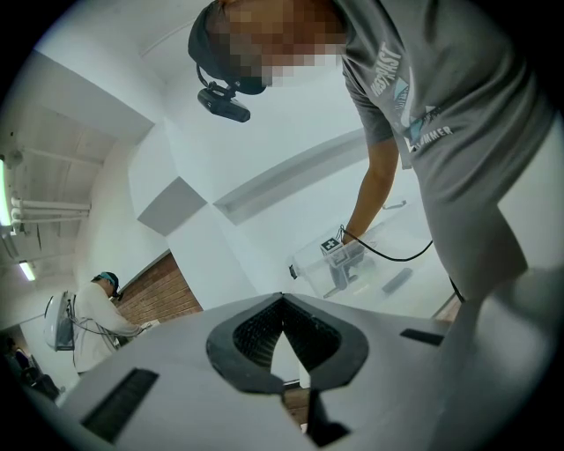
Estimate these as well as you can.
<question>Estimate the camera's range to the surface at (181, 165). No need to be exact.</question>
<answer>I'd estimate 51 centimetres.</answer>
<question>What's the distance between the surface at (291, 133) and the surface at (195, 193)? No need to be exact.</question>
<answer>53 centimetres</answer>
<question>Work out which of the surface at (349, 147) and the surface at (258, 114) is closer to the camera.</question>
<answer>The surface at (258, 114) is nearer the lens.</answer>
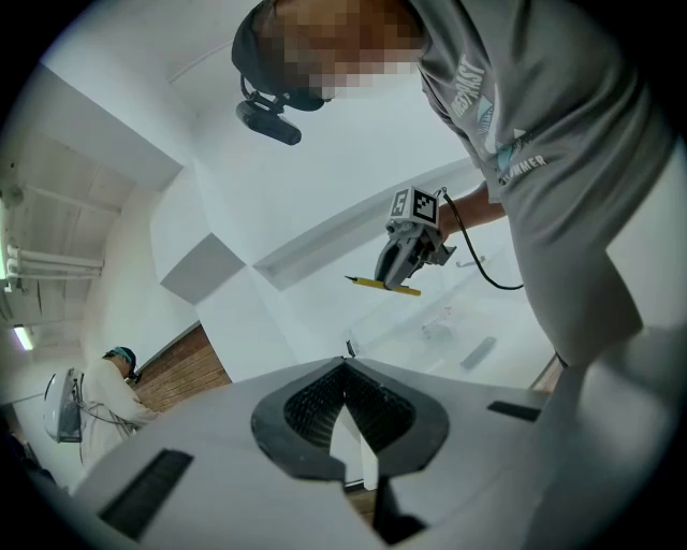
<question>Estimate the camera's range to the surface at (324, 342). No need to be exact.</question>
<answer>I'd estimate 70 centimetres.</answer>
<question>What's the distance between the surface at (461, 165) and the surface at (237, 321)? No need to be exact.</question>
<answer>133 centimetres</answer>
